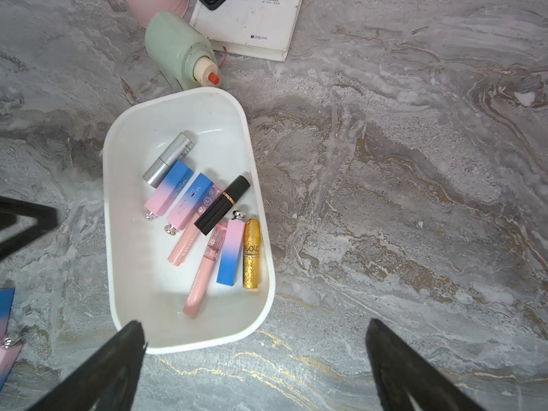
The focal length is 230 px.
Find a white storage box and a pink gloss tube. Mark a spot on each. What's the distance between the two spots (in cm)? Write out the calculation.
White storage box: pixel (149, 286), depth ≈ 28.0 cm
Pink gloss tube: pixel (195, 297), depth ≈ 27.1 cm
Difference in the image plane ≈ 5.8 cm
Depth difference = 28.0 - 27.1 = 0.9 cm
Straight-line distance = √(difference in the image plane² + depth difference²) = √(5.8² + 0.9²) = 5.9 cm
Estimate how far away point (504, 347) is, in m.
0.238
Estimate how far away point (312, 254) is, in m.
0.277
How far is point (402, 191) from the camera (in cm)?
27.8
